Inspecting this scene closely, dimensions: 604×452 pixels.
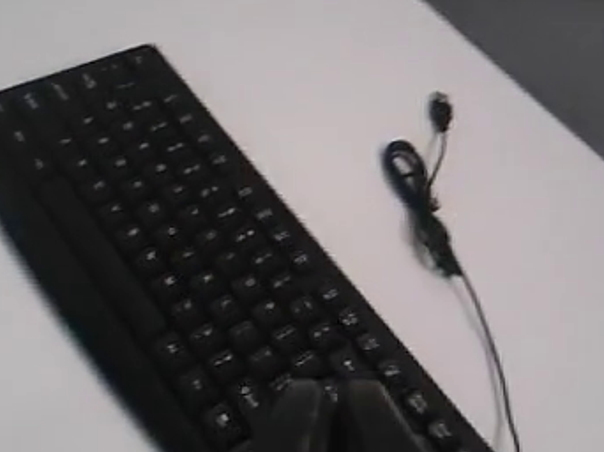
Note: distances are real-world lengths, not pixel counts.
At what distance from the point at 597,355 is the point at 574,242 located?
3.63 inches

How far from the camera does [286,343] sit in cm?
47.6

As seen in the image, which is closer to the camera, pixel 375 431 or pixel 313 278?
pixel 375 431

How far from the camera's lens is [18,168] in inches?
20.12

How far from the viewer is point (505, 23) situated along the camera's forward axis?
0.95m

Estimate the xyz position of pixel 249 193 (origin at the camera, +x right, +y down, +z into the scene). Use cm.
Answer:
(-3.2, -2.0, 53.7)

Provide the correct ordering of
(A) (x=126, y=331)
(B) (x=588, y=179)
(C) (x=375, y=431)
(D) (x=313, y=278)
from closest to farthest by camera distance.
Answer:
(C) (x=375, y=431), (A) (x=126, y=331), (D) (x=313, y=278), (B) (x=588, y=179)

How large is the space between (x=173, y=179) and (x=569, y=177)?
0.31 m

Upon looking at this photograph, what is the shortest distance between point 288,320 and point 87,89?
20.5 centimetres

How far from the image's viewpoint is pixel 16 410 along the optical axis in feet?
1.43

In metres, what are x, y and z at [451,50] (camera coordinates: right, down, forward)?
(0.122, -0.143, 0.712)

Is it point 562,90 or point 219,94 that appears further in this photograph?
point 562,90

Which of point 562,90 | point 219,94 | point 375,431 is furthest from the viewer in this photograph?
point 562,90

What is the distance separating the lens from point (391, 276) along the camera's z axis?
553 mm

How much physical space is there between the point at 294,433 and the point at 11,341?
0.39 metres

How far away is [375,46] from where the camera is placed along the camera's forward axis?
689 millimetres

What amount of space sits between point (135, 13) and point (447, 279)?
297 mm

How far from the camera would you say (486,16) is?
0.96m

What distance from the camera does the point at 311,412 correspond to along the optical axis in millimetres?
103

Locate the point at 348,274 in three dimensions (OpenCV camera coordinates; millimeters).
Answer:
(29, 31, 544)

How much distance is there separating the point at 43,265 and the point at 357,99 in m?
0.27

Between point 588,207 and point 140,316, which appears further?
point 588,207

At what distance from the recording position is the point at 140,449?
438 millimetres
